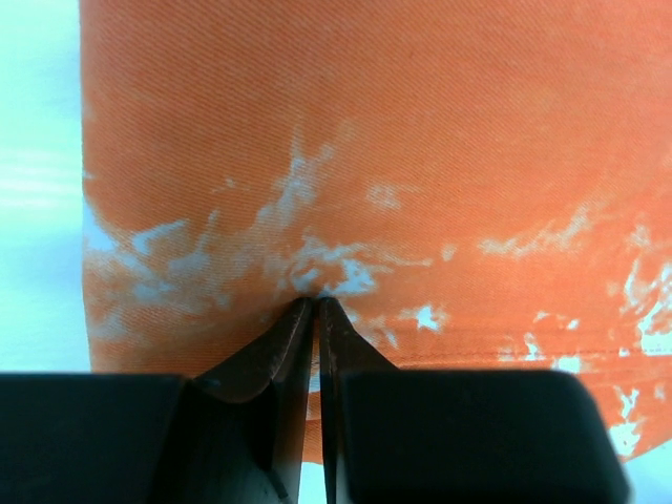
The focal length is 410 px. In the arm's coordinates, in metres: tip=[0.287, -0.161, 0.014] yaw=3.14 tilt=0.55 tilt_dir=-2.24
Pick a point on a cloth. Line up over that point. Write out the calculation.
Cloth: at (315, 236)
Spot straight below the gripper: (316, 305)
Error right in the picture: about -0.003 m
Error up in the picture: about 0.030 m
Picture right, in the arm's axes = (cos(yaw), sin(yaw)) = (cos(3.14), sin(3.14)) = (-1.000, 0.002)
Picture up, in the arm's axes = (-sin(yaw), cos(yaw)) = (-0.002, -1.000)
Move = error right * picture right + error up * picture up = -0.003 * (-1.000, 0.002) + 0.030 * (-0.002, -1.000) = (0.003, -0.030) m
New position = tip + move = (0.287, -0.161) + (0.003, -0.030) = (0.290, -0.191) m
Length of the move = sqrt(0.003^2 + (-0.030)^2) = 0.030 m
Lined up to begin with (within 0.02 m)? 0.030 >= 0.02, so no
